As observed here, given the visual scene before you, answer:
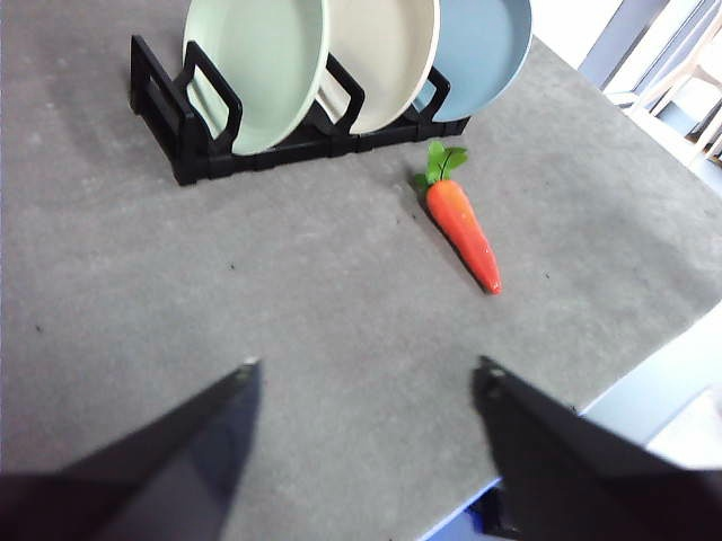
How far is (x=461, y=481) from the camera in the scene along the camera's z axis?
1.286 feet

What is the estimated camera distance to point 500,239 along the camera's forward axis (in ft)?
1.97

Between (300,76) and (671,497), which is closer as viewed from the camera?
(671,497)

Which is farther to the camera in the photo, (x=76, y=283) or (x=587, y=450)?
(x=76, y=283)

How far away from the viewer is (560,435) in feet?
0.29

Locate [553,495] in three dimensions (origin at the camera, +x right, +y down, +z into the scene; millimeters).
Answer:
(33, 40, 92)

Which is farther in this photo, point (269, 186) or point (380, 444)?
point (269, 186)

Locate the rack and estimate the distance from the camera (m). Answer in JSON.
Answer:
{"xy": [186, 123], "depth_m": 0.433}

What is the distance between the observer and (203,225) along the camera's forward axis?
0.46m

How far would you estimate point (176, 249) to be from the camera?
43.4 centimetres

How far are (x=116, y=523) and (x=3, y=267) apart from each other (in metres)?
0.38

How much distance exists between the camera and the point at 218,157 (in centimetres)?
49.0

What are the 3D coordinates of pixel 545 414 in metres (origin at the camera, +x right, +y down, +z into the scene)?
(0.034, 0.027, 0.098)

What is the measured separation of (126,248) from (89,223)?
3.8 cm

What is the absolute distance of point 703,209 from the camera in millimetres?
831

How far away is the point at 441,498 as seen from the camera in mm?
378

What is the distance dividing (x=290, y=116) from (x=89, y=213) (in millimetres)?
189

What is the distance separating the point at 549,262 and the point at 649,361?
0.15 meters
